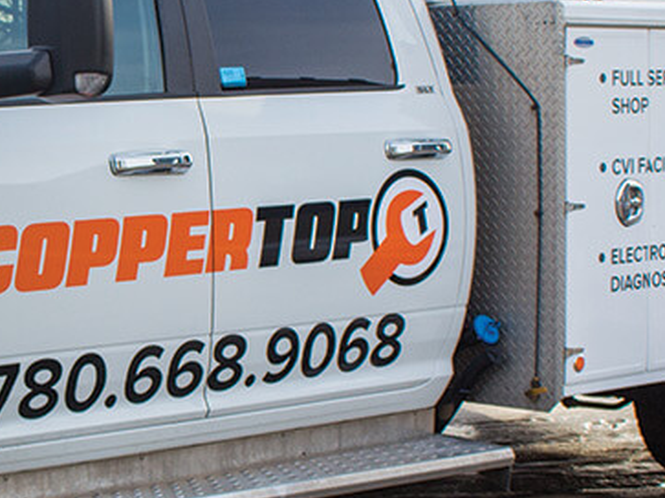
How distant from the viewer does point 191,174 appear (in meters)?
5.11

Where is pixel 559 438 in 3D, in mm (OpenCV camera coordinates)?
(1056, 899, 8586)

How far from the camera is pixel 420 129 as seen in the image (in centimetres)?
590

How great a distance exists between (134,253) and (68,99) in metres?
0.48

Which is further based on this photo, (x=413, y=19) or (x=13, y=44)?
(x=413, y=19)

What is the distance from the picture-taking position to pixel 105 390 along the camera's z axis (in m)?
4.99

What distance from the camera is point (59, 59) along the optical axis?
4.39m

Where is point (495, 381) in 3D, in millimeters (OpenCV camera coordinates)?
(564, 469, 6360)

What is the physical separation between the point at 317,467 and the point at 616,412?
425 centimetres

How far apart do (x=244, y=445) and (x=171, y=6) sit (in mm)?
1389

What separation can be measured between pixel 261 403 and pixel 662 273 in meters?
1.86

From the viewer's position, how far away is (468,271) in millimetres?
6119

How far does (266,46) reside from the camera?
18.0 ft

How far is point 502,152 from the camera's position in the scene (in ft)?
20.8

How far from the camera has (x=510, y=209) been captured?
6303mm

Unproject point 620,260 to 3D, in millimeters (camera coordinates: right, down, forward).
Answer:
(998, 43, 6452)

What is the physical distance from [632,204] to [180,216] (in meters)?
2.04

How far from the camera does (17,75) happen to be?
4.33m

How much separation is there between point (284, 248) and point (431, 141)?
2.54ft
